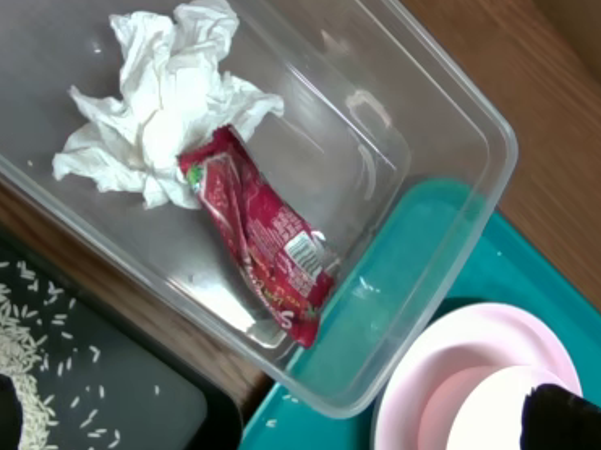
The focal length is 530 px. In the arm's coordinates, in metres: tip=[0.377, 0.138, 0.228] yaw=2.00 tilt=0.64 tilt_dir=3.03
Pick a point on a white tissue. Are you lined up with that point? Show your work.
White tissue: at (183, 101)
Spot straight below the gripper: (129, 304)
Error right in the picture ≈ 0.018 m
Error up in the picture ≈ 0.109 m
Picture right, in the arm's axes = (cos(yaw), sin(yaw)) = (cos(2.00), sin(2.00)) = (-0.416, 0.909)
Picture up, in the arm's axes = (-sin(yaw), cos(yaw)) = (-0.909, -0.416)
Move = error right × picture right + error up × picture up = 0.018 × (-0.416, 0.909) + 0.109 × (-0.909, -0.416) = (-0.107, -0.029) m
Goal = tip + move = (0.377, 0.138) + (-0.107, -0.029) = (0.270, 0.109) m
Length of the move = √((-0.107)² + (-0.029)²) = 0.111 m
Lined up (within 0.02 m)? 0.111 ≥ 0.02, so no
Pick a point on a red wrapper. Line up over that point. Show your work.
Red wrapper: at (269, 238)
Spot straight below the gripper: (129, 304)
Error right in the picture ≈ 0.076 m
Error up in the picture ≈ 0.040 m
Picture right, in the arm's axes = (cos(yaw), sin(yaw)) = (cos(2.00), sin(2.00)) = (-0.416, 0.909)
Picture up, in the arm's axes = (-sin(yaw), cos(yaw)) = (-0.909, -0.416)
Move = error right × picture right + error up × picture up = 0.076 × (-0.416, 0.909) + 0.040 × (-0.909, -0.416) = (-0.068, 0.052) m
Goal = tip + move = (0.377, 0.138) + (-0.068, 0.052) = (0.309, 0.190) m
Length of the move = √((-0.068)² + 0.052²) = 0.086 m
Already lined up (within 0.02 m)? 0.086 ≥ 0.02, so no
